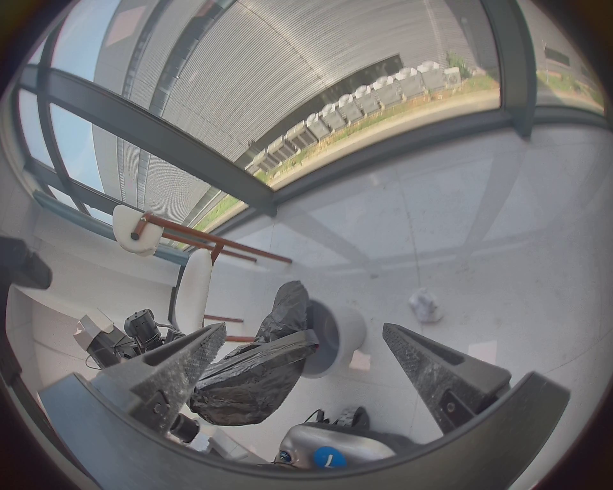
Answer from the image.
Q1. Can you tell if the spot at pixel <396, 302> is closer to the camera than the spot at pixel <302, 242>? Return JSON.
A1. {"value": true}

Q2. Can you see whether the spot at pixel <231, 221> or the spot at pixel <418, 304> is farther from the camera? Return JSON.
A2. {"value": "spot at pixel <231, 221>"}

Q3. Find the distance between the spot at pixel <396, 302> and the spot at pixel <231, 221>. In cm, please. Round it. Return JSON.
A3. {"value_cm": 145}

Q4. Assess if the spot at pixel <385, 180> is at a larger distance from the camera than the spot at pixel <442, 311>. Return JSON.
A4. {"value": true}

Q5. Let me know the depth of the spot at pixel <278, 245>. In cm, please. Round it. Return JSON.
A5. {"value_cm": 98}

